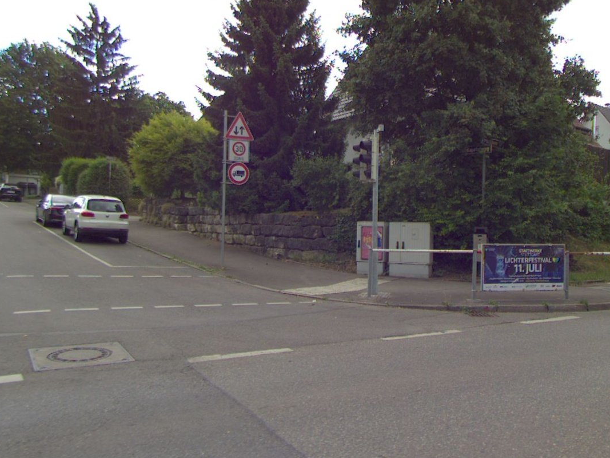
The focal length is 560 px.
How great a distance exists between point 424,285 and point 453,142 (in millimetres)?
3856

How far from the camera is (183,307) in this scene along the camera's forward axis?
30.1 ft

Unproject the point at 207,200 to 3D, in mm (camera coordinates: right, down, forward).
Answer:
(-3738, -1046, 21789)

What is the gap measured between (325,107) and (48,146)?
53.8 m

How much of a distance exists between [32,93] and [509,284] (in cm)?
6805

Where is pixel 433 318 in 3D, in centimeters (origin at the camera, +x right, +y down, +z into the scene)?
(209, 140, 917)

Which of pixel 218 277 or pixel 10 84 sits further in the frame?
pixel 10 84

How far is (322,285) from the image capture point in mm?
12217

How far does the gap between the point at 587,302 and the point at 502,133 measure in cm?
540

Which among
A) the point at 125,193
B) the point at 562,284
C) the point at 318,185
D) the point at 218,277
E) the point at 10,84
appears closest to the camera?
the point at 562,284

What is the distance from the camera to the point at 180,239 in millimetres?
21181

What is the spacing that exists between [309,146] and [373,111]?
17.3 feet

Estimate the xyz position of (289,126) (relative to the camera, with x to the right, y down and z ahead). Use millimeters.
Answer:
(-619, -3974, 22652)

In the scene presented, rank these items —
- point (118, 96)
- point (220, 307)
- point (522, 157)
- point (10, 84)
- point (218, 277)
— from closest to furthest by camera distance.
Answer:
point (220, 307) < point (218, 277) < point (522, 157) < point (118, 96) < point (10, 84)

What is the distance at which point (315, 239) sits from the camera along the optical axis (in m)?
17.2

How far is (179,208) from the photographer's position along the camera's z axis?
26.1 m

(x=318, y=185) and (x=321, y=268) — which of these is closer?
(x=321, y=268)

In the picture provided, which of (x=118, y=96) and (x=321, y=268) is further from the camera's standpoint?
(x=118, y=96)

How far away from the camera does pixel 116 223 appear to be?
809 inches

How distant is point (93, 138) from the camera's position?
60.4m

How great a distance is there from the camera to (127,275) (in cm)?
1269

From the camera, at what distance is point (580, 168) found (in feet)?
59.8

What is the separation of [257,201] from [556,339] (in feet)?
44.6
